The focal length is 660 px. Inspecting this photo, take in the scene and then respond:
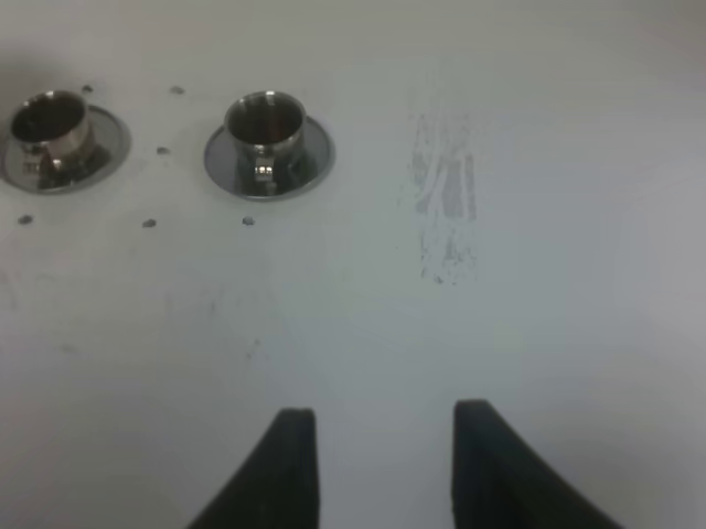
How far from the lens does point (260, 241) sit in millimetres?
458

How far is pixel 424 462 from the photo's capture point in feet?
1.180

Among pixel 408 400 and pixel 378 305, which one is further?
pixel 378 305

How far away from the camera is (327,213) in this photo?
1.552 feet

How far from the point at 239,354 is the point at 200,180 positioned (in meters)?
0.156

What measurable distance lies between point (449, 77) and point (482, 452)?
1.671 ft

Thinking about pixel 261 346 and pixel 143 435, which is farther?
pixel 261 346

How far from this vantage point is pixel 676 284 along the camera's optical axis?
42.7 centimetres

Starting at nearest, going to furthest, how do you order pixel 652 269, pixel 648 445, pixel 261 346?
pixel 648 445 < pixel 261 346 < pixel 652 269

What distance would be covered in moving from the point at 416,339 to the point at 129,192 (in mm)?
241

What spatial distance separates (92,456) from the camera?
1.204 ft

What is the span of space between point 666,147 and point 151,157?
0.391 m

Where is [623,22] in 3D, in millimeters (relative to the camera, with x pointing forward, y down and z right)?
(605, -223, 246)

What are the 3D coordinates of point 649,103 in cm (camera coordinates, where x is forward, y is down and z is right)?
(53.6, -13.3, 23.8)

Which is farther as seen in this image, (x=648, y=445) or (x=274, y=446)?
(x=648, y=445)

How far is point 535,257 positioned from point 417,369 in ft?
0.388

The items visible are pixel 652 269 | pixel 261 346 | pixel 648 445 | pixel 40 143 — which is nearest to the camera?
pixel 648 445

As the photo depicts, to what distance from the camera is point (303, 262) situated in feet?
1.465

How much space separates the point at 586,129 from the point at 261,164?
9.94 inches

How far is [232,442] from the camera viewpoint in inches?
14.55

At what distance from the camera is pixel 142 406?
385 mm

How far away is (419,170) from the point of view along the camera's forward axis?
19.59 inches

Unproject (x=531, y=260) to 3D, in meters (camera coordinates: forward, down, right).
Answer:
(0.442, -0.006, 0.120)
